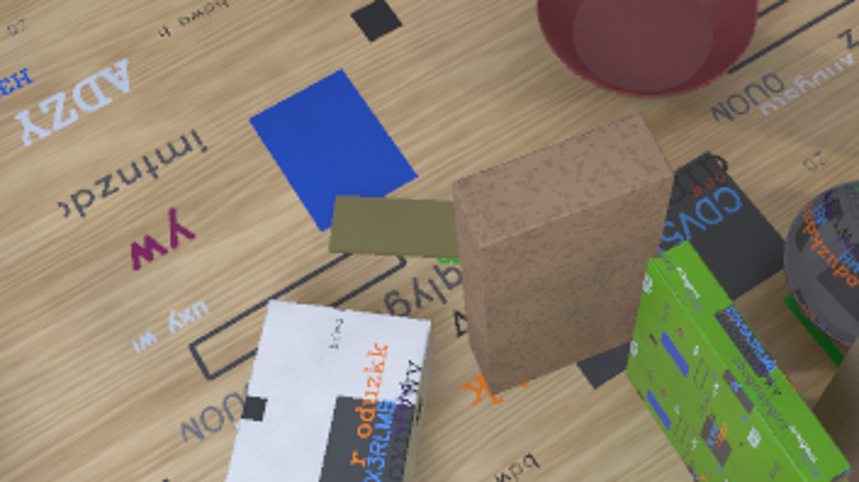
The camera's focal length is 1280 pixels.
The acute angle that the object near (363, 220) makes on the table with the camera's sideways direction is 5°.
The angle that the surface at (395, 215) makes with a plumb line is 90°.
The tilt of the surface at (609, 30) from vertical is 90°.
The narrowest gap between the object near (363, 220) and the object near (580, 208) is 4 cm.
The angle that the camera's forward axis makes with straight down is 26°.
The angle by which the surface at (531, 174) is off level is 0°.
